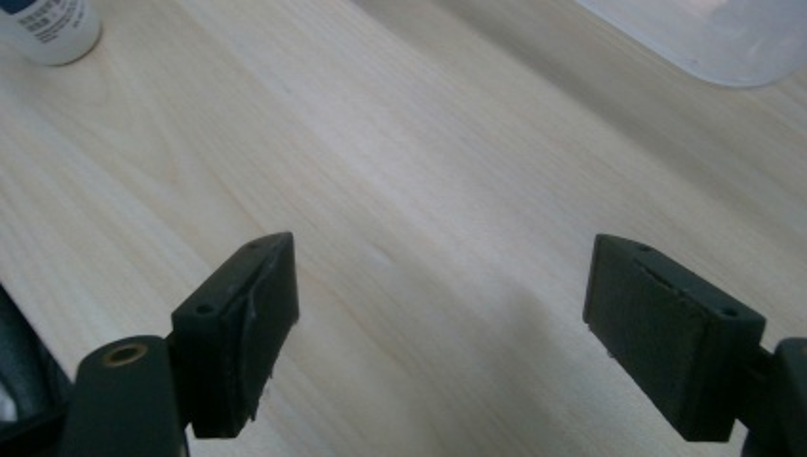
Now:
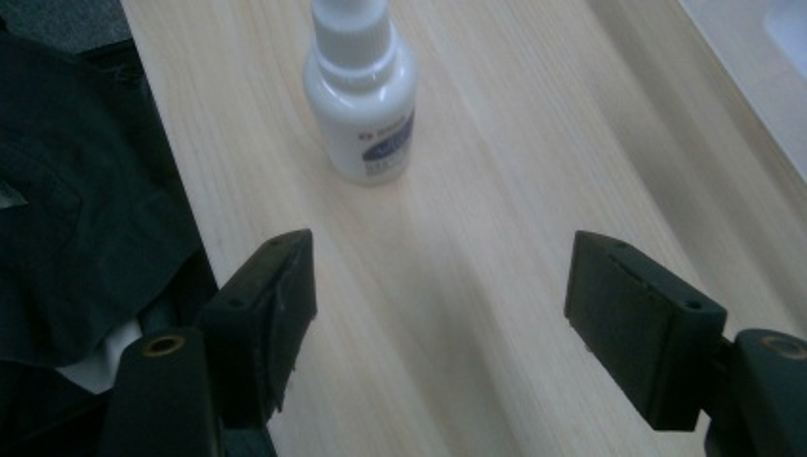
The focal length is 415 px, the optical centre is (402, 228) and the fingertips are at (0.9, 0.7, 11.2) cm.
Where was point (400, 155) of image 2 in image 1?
[61, 7]
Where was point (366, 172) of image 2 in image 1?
[37, 38]
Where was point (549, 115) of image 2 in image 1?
out of view
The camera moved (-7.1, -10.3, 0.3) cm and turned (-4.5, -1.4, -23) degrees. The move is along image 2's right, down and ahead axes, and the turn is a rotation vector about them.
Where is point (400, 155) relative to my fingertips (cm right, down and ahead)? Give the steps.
Same point in image 1: (61, 7)
Lens distortion: small
Corrected for the turn = (61, 7) rotated by (4.5, 1.4, 23) degrees = (182, -153)
Shift in y = -153 - 155 = -308 px
Pixels from centre = -153 - 228 = -381 px
Depth = (focal length · move down - pixels from centre · move ahead) / shift = (415 · (-10.3) - (-381) · 0.3) / (-308) = (-4274.5 - (-114.3)) / (-308) = -4160.2 / (-308) = 13.5 cm
Right of the camera = (x - centre x) · depth / focal length = (400 - 402) · 13.5 / 415 = -0.1 cm
Down from the camera = (y - centre y) · depth / focal length = (155 - 228) · 13.5 / 415 = -2.4 cm
Offset = (right, down, depth) - fingertips = (-0.1, -2.4, 13.5) - (0.9, 0.7, 11.2) = (-1.0, -3.1, 2.3) cm
Between the fingers? no
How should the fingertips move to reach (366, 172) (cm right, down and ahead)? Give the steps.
Same point in image 1: (37, 38)
Lens distortion: small
Corrected for the turn = (37, 38) rotated by (4.5, 1.4, 23) degrees = (148, -131)
Shift in y = -131 - 172 = -303 px
Pixels from centre = -131 - 228 = -359 px
Depth = (focal length · move down - pixels from centre · move ahead) / shift = (415 · (-10.3) - (-359) · 0.3) / (-303) = (-4274.5 - (-107.7)) / (-303) = -4166.8 / (-303) = 13.8 cm
Right of the camera = (x - centre x) · depth / focal length = (366 - 402) · 13.8 / 415 = -1.2 cm
Down from the camera = (y - centre y) · depth / focal length = (172 - 228) · 13.8 / 415 = -1.9 cm
Offset = (right, down, depth) - fingertips = (-1.2, -1.9, 13.8) - (0.9, 0.7, 11.2) = (-2.1, -2.6, 2.6) cm
Between the fingers? no
